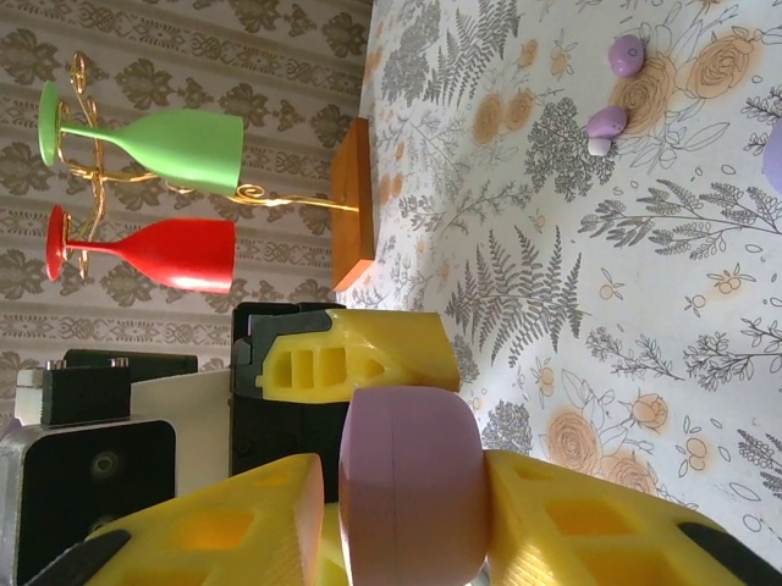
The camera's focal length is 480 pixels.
### How wide do my fingers need to spread to hold the lilac earbud at x=626, y=54, in centimetres?
1.7 cm

### Depth to the lilac earbud at x=626, y=54, please. (in centimetres)
24.3 cm

